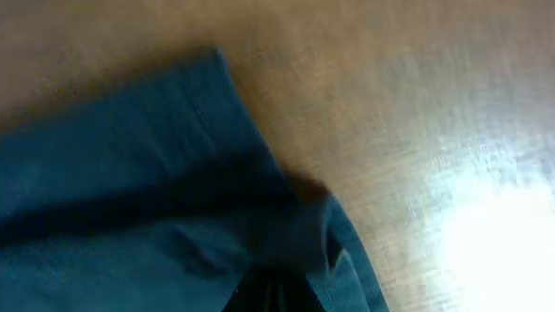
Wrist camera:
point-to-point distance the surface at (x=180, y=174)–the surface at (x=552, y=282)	12 centimeters
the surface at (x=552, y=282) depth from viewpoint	10 centimeters
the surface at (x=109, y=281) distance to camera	11 centimeters
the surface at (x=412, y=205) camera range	9 centimeters
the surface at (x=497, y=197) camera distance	9 centimeters
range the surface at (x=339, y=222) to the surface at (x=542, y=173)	6 centimeters
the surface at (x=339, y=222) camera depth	10 centimeters
